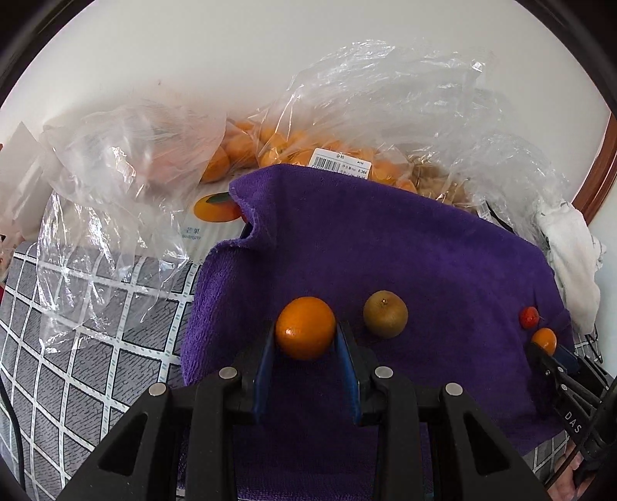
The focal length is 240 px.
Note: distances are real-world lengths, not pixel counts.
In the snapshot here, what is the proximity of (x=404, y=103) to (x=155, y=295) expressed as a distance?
296 millimetres

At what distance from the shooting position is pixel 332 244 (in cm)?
17.5

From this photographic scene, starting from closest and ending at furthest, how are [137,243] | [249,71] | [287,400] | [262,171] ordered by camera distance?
[287,400] → [137,243] → [262,171] → [249,71]

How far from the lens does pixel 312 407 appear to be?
10.8cm

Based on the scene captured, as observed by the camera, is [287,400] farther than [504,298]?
No

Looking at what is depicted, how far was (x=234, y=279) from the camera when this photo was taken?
0.374ft

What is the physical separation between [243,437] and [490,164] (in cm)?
36.7

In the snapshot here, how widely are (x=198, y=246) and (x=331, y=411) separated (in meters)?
0.145

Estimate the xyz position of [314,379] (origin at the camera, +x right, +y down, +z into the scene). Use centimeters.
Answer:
(0.5, 6.0, 11.8)

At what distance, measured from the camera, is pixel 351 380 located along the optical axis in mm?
78

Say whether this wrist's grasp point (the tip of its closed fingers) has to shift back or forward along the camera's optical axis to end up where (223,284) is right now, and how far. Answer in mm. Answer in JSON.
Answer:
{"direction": "back", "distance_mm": 21}

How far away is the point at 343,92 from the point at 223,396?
0.266 meters

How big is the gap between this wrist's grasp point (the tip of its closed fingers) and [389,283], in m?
0.072

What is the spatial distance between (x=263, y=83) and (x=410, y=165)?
0.197m

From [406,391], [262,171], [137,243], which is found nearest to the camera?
[406,391]

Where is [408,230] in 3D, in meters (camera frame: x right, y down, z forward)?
(0.090, -0.032, 0.189)

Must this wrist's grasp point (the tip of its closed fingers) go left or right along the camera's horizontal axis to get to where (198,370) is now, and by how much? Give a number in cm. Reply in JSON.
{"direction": "left", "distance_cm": 4.3}

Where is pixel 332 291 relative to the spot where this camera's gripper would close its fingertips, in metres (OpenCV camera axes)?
(0.018, -0.019, 0.021)

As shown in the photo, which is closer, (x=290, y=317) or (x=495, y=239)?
(x=290, y=317)

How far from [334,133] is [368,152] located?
41mm

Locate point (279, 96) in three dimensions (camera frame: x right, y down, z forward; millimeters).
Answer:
(-27, -179, 201)

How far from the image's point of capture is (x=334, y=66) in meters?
0.173

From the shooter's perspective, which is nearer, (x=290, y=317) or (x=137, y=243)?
(x=290, y=317)

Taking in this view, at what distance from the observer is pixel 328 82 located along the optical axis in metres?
0.187

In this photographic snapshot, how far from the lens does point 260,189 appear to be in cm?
15.3

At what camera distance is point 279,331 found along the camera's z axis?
110 mm

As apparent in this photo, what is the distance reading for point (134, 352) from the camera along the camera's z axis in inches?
4.33
